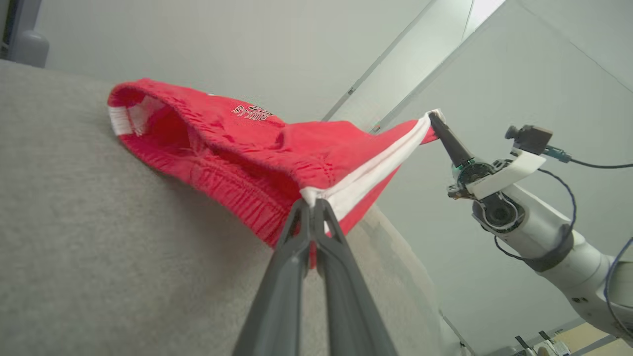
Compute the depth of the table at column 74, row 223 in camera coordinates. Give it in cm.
Approximately 13.1cm.

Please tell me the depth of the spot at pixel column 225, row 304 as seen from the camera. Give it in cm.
16.1cm or so.

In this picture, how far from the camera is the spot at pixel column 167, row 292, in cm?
It's roughly 14.1cm from the lens.

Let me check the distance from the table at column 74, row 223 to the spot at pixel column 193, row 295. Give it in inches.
Straight line: 3.1in.

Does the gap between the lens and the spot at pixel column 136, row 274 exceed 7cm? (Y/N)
Y

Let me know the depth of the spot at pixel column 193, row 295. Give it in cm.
The depth is 14.9cm.

